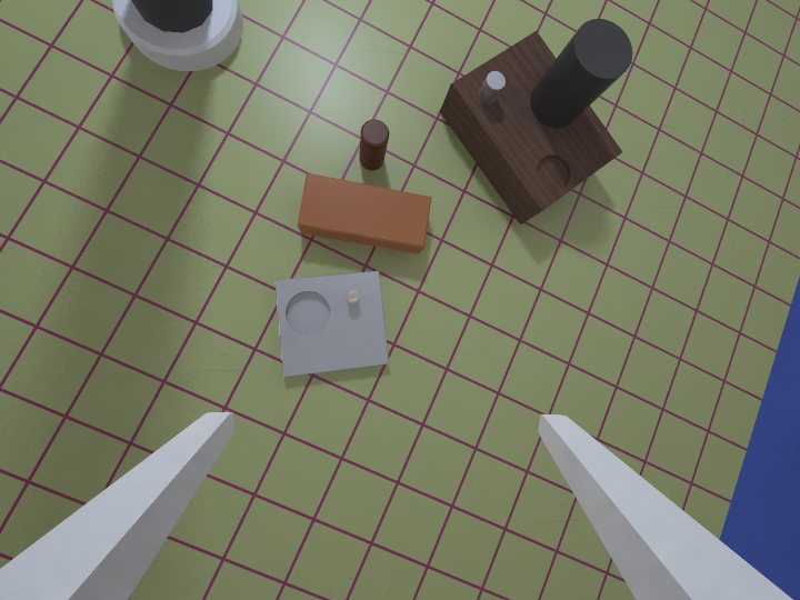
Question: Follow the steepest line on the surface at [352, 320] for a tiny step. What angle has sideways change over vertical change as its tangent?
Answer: 90 deg

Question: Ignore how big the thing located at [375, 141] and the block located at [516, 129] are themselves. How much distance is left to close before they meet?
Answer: 0.065 m

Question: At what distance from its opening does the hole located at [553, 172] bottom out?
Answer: 0.004 m

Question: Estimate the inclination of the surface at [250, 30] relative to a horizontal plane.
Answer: 0 deg

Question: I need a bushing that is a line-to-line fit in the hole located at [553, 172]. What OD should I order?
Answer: 0.029 m

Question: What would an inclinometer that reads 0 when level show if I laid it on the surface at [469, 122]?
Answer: 90 deg

